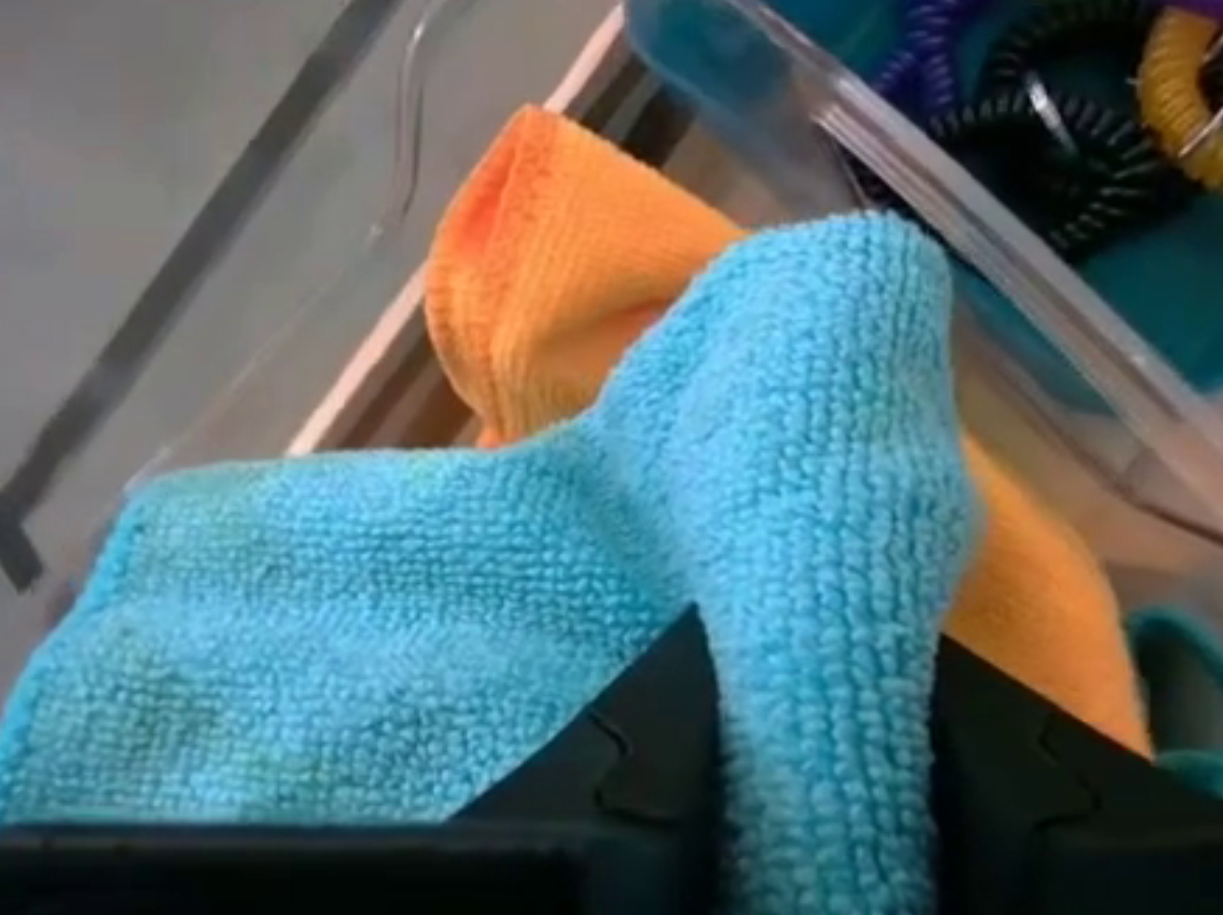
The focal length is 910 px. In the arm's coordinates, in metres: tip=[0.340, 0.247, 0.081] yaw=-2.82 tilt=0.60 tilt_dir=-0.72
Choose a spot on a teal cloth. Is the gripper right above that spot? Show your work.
Teal cloth: at (356, 616)
Spot straight below the gripper: (898, 625)
Gap right in the picture ≈ -0.049 m
Gap up in the picture ≈ 0.002 m
Picture right, in the arm's axes = (cos(yaw), sin(yaw)) = (cos(-2.82), sin(-2.82)) = (-0.949, -0.316)
Picture up, in the arm's axes = (-sin(yaw), cos(yaw)) = (0.316, -0.949)
Move = gap right × picture right + gap up × picture up = -0.049 × (-0.949, -0.316) + 0.002 × (0.316, -0.949) = (0.047, 0.014) m
Goal = tip + move = (0.340, 0.247) + (0.047, 0.014) = (0.387, 0.261) m
Length of the move = √(0.047² + 0.014²) = 0.049 m
Lined up (within 0.02 m)? 0.049 ≥ 0.02, so no
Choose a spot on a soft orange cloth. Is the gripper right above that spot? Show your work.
Soft orange cloth: at (575, 242)
Spot straight below the gripper: (898, 625)
Gap right in the picture ≈ -0.032 m
Gap up in the picture ≈ 0.055 m
Picture right, in the arm's axes = (cos(yaw), sin(yaw)) = (cos(-2.82), sin(-2.82)) = (-0.949, -0.316)
Picture up, in the arm's axes = (-sin(yaw), cos(yaw)) = (0.316, -0.949)
Move = gap right × picture right + gap up × picture up = -0.032 × (-0.949, -0.316) + 0.055 × (0.316, -0.949) = (0.048, -0.042) m
Goal = tip + move = (0.340, 0.247) + (0.048, -0.042) = (0.388, 0.205) m
Length of the move = √(0.048² + (-0.042)²) = 0.064 m
Lined up (within 0.02 m)? 0.064 ≥ 0.02, so no
